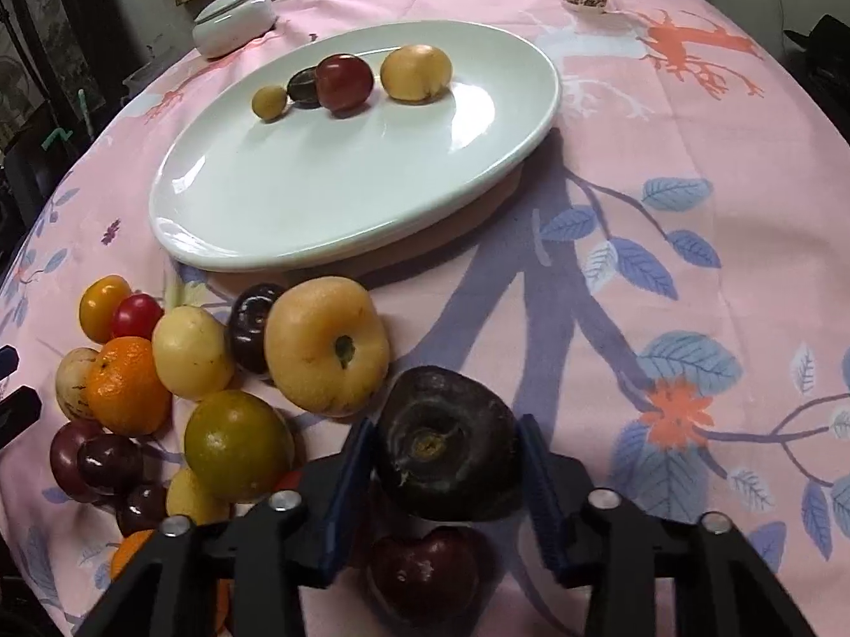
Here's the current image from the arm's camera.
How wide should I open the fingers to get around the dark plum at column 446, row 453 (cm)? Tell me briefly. Best guess: 4.1 centimeters.
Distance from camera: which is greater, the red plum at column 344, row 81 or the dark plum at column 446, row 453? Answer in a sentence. That's the red plum.
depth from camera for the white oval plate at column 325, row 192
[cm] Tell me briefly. Roughly 19.0 centimeters.
